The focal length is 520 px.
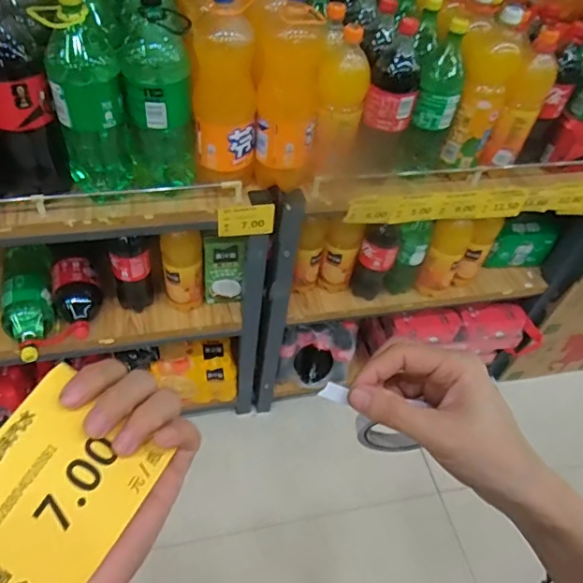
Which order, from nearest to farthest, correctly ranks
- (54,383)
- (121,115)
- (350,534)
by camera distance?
(54,383) → (121,115) → (350,534)

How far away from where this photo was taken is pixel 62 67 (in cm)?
75.7

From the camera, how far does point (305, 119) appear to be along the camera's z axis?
91.7cm

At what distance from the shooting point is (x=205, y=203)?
0.956 m

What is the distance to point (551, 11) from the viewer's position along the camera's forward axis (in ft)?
3.373

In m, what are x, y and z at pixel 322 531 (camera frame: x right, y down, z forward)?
(0.084, 0.658, 1.427)

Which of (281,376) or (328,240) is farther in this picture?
(281,376)

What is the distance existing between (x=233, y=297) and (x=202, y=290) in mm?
78

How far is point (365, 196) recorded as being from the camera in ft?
3.325

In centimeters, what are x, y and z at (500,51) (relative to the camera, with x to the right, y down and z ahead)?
(35.8, -41.2, 91.2)

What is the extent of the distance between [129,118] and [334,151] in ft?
1.198

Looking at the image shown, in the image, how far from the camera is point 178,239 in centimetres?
106.9

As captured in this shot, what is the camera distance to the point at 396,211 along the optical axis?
1056 mm

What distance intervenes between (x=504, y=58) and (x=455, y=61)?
0.096 m

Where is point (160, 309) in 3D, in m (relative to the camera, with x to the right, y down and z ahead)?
(-0.307, 0.042, 1.206)

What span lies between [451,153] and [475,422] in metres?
0.857

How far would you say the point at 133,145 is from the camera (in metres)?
0.891

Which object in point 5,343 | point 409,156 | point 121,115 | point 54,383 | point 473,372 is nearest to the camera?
point 54,383

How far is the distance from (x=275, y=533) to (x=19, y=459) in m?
1.354

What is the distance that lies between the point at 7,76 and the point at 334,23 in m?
0.536

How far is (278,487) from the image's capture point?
153.8cm

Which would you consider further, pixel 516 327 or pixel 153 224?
pixel 516 327

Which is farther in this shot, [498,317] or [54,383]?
[498,317]
